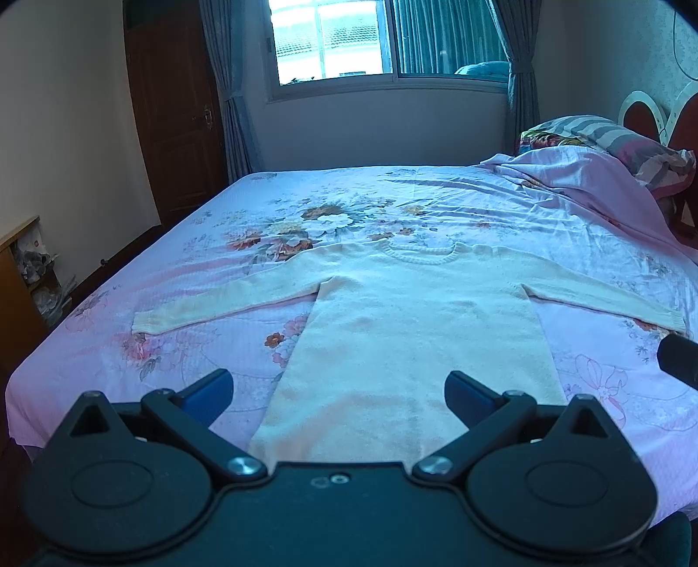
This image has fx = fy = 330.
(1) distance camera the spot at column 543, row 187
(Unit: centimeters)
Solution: 90.8 centimeters
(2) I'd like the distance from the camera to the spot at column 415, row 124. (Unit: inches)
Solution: 73.2 inches
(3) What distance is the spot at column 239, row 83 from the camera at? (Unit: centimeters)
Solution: 179.7 centimeters
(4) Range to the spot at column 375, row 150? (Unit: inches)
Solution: 78.1 inches
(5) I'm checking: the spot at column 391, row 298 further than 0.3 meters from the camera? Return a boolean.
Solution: True
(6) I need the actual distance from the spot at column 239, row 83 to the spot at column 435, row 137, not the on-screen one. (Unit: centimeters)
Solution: 137.3 centimeters
